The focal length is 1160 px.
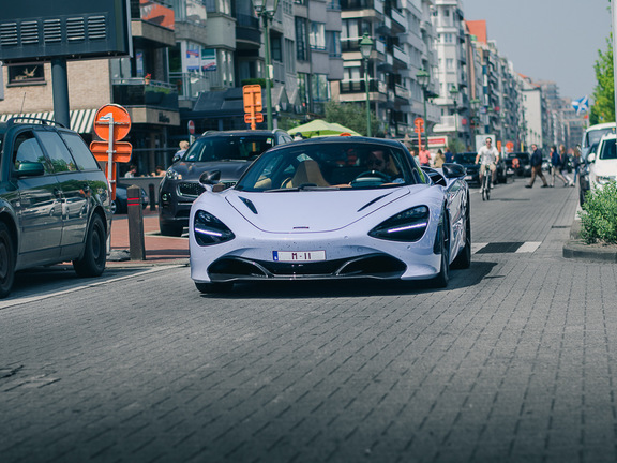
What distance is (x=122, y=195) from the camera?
1263 inches

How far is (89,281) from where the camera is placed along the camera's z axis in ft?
41.2

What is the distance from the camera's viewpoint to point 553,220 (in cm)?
2265

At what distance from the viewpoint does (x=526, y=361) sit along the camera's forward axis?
646cm

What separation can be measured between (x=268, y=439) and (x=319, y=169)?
6264 mm

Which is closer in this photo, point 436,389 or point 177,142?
point 436,389

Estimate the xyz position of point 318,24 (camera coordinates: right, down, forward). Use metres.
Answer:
(0.65, -13.31, 74.75)

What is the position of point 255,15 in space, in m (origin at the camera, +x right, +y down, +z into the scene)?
(-2.69, -10.95, 59.08)

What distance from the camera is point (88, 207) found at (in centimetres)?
1305

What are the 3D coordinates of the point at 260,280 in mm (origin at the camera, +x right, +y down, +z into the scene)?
(-395, 404, 9651)

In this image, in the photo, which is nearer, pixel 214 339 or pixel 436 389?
pixel 436 389

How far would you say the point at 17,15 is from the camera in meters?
18.6

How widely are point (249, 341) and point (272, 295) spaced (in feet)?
8.76

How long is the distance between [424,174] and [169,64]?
40.8 m

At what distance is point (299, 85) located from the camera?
2707 inches

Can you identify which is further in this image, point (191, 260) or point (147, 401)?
point (191, 260)

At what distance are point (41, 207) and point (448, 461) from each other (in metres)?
8.05

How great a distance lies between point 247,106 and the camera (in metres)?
28.9

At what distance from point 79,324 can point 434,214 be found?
3105mm

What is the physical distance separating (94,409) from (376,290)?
5040 mm

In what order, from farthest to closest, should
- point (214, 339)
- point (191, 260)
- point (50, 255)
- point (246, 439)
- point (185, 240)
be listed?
point (185, 240) → point (50, 255) → point (191, 260) → point (214, 339) → point (246, 439)

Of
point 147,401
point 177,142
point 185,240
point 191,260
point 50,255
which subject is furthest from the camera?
point 177,142

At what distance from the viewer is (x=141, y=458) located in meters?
4.46
